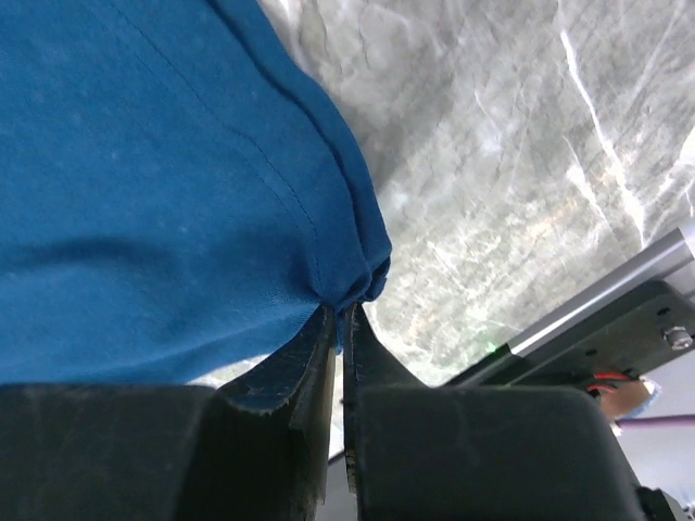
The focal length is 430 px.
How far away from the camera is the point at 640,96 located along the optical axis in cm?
13.9

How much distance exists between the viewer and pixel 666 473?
385 mm

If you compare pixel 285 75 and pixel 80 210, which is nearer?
pixel 285 75

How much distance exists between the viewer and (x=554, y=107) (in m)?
0.14

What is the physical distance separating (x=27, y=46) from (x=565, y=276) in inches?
8.38

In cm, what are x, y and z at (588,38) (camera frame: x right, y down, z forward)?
(6.8, -6.5, 12.5)

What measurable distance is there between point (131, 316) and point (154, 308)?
11mm

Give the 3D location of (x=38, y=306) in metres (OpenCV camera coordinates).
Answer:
(-0.126, 0.019, 0.167)

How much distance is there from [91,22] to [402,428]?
12.8cm

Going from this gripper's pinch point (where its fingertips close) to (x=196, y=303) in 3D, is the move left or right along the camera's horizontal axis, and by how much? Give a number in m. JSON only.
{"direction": "left", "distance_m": 0.061}

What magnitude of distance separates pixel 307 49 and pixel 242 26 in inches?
0.71

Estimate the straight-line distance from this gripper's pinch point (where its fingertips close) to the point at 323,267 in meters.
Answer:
0.02

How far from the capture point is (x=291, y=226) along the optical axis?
0.508 feet

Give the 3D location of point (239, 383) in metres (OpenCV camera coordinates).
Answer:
(-0.022, 0.023, 0.079)

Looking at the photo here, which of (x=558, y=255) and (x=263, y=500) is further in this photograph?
(x=558, y=255)

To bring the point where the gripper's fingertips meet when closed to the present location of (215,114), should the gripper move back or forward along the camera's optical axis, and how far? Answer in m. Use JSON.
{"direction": "back", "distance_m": 0.022}

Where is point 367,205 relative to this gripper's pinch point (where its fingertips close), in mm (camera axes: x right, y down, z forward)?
(9, -37, 1)

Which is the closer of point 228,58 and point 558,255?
point 228,58

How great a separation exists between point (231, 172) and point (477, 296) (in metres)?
0.12

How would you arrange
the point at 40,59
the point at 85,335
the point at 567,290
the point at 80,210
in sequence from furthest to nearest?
the point at 567,290 > the point at 85,335 > the point at 80,210 > the point at 40,59

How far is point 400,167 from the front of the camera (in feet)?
0.49

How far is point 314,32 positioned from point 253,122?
3.1 centimetres

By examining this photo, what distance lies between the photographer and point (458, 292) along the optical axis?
7.81 inches

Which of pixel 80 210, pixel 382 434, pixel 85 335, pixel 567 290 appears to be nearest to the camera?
pixel 382 434

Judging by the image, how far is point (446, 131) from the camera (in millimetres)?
141

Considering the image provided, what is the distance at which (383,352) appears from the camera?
0.10 meters

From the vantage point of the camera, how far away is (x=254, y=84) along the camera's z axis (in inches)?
4.82
